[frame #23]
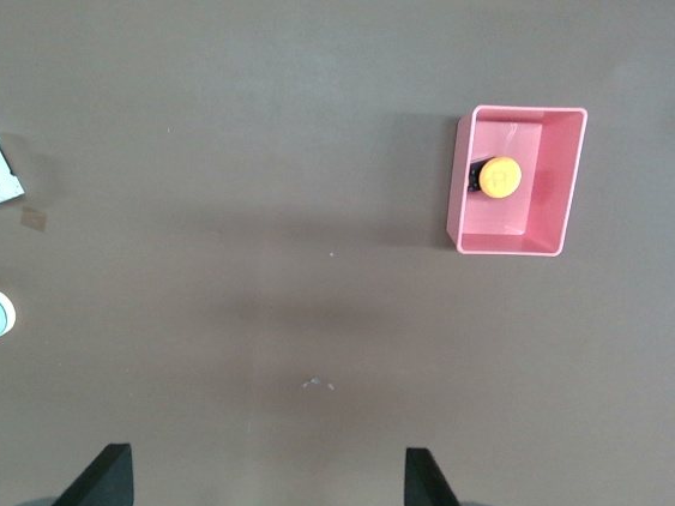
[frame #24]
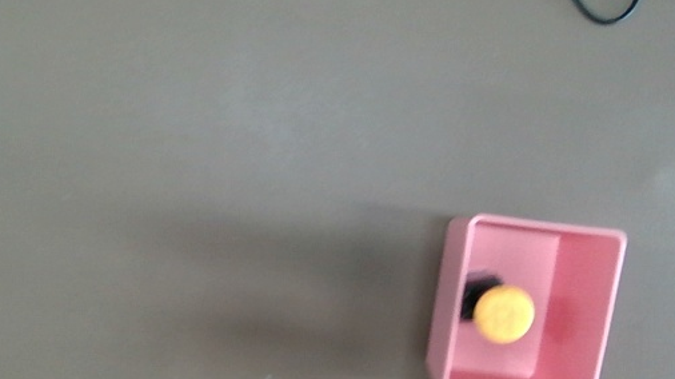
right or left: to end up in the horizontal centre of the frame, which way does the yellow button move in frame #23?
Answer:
left
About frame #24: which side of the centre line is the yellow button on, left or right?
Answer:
right
